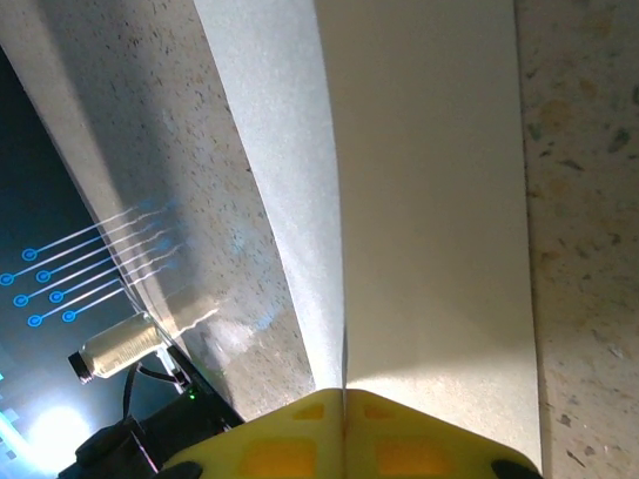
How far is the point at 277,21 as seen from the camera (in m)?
0.104

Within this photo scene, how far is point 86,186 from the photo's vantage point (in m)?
0.510

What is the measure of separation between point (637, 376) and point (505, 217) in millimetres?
33

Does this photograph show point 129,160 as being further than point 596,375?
Yes

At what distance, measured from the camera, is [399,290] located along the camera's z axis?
0.377 ft

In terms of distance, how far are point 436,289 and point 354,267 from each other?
0.099ft

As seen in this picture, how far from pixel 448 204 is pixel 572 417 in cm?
4.8

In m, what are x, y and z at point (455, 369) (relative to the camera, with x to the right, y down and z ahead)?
(0.033, 0.032, 0.112)

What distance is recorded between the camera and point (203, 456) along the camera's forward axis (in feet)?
0.217

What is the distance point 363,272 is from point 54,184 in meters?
0.655

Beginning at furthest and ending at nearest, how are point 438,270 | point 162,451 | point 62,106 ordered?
point 162,451 → point 62,106 → point 438,270

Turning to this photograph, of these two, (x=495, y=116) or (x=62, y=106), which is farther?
(x=62, y=106)

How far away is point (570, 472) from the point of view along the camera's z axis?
0.313 feet

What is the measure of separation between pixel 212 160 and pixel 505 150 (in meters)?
0.126

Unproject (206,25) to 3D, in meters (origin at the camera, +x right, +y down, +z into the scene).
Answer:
(-0.032, -0.060, 0.130)

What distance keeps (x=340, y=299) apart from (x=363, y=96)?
0.071m

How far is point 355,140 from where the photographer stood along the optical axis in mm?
101

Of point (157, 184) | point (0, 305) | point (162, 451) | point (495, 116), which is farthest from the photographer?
point (0, 305)

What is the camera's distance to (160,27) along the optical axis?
0.156 meters

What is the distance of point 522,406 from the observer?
3.85 inches

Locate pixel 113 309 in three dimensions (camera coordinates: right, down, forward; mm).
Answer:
(-328, 111, 742)

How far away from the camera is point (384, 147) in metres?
0.095

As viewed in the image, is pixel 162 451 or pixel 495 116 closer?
pixel 495 116
